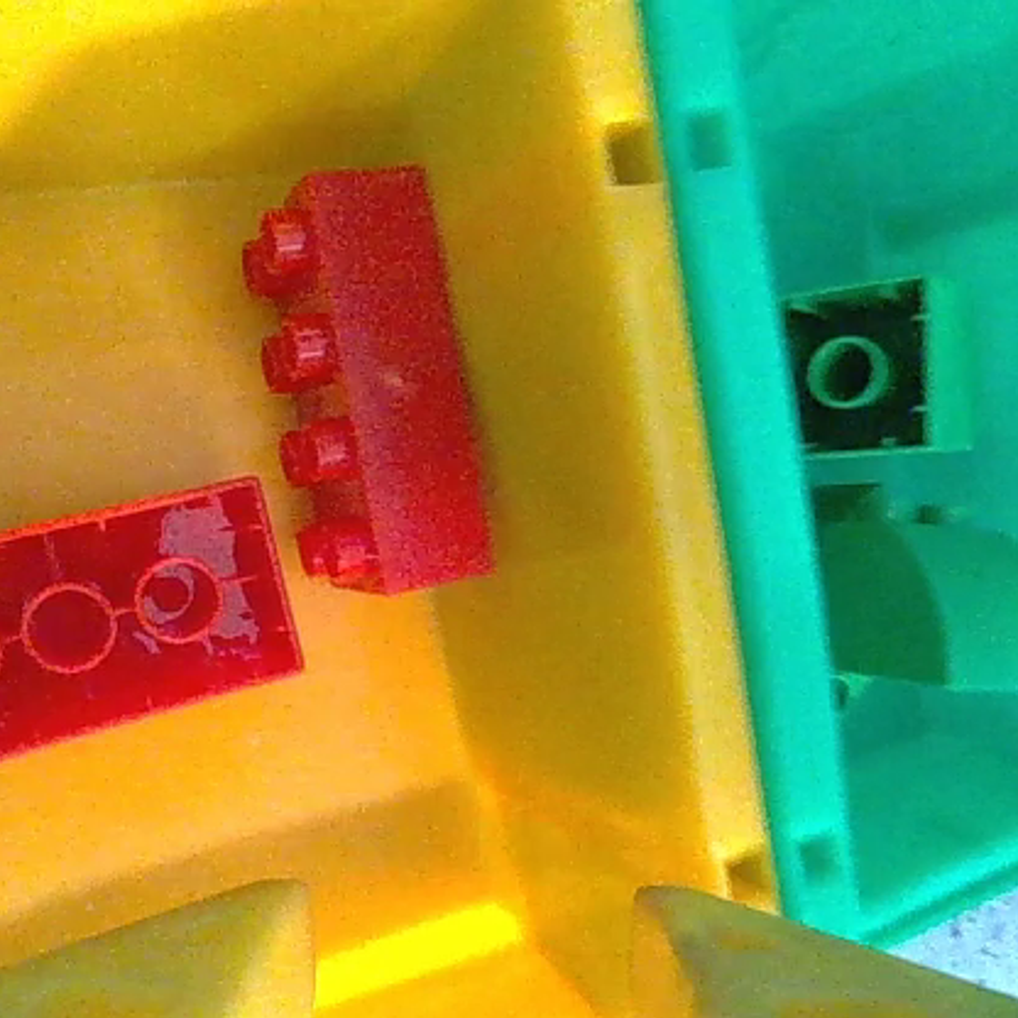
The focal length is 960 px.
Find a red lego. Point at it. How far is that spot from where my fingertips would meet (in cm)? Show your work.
Where the fingertips would meet: pixel (470, 936), depth ≈ 9.3 cm
Red lego: pixel (368, 360), depth ≈ 14.3 cm
Forward = object depth - fingertip depth = 14.3 - 9.3 = 5.0 cm
Right of the fingertips ≈ -1.5 cm
Down from the fingertips ≈ -6.8 cm
Total distance = √(forward² + right² + down²) = √(5.0² + (-1.5)² + (-6.8)²) = 8.6 cm
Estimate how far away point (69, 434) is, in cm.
15.4
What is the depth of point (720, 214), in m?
0.110
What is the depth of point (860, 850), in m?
0.193
